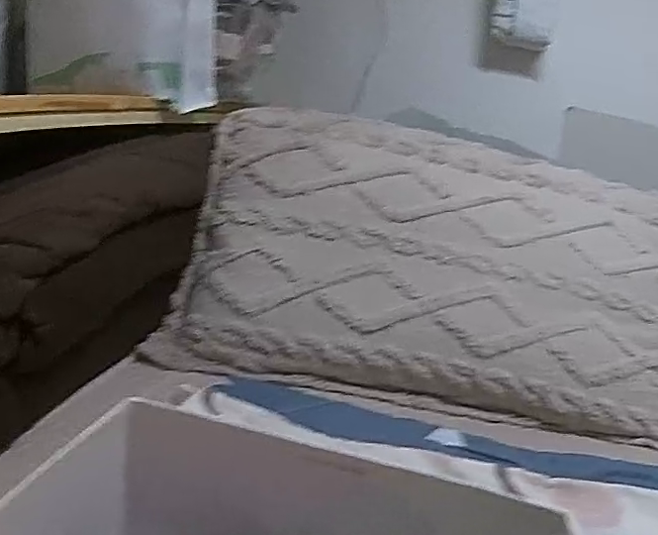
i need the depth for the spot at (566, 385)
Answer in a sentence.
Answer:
The distance between the lens and the spot at (566, 385) is 645mm.
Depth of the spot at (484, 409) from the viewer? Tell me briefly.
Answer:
The spot at (484, 409) sits 657mm from the camera.
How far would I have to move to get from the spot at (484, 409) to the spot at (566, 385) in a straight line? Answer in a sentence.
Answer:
The distance of the spot at (484, 409) from the spot at (566, 385) is about 99mm.
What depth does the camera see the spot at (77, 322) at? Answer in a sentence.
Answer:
Along the camera's viewing axis, the spot at (77, 322) is 534mm out.
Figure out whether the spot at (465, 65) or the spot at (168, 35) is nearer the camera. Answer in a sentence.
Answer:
Comparing the spot at (168, 35) and the spot at (465, 65), the smaller distance from the camera belongs to the spot at (168, 35).
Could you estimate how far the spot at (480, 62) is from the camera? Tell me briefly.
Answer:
From the lens, the spot at (480, 62) is about 1162mm away.
